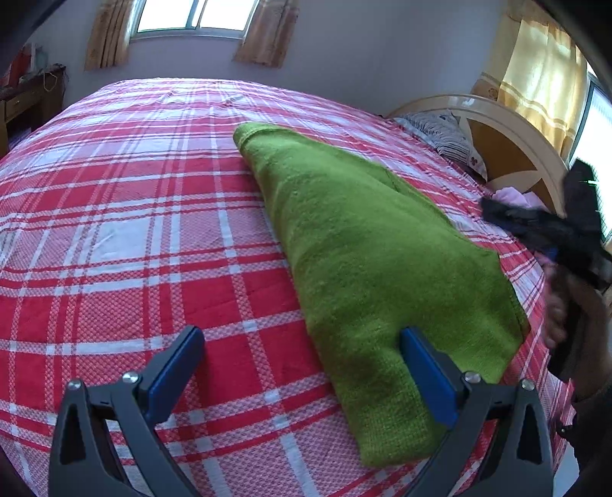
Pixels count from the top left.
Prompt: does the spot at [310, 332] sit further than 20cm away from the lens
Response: No

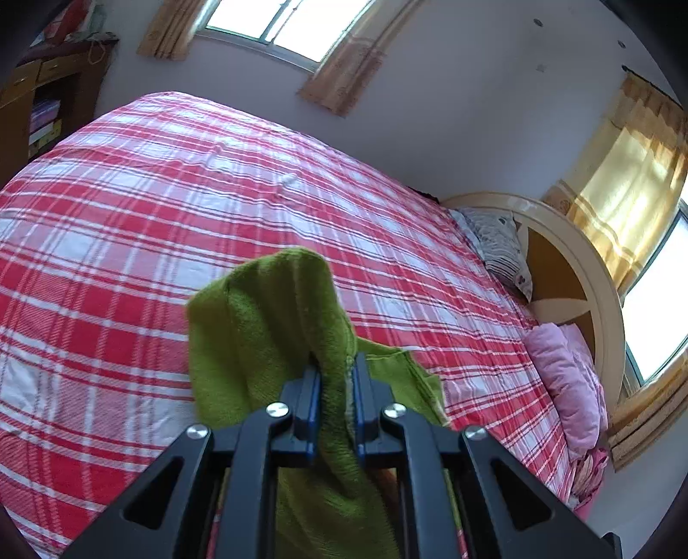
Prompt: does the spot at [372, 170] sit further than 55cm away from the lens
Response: Yes

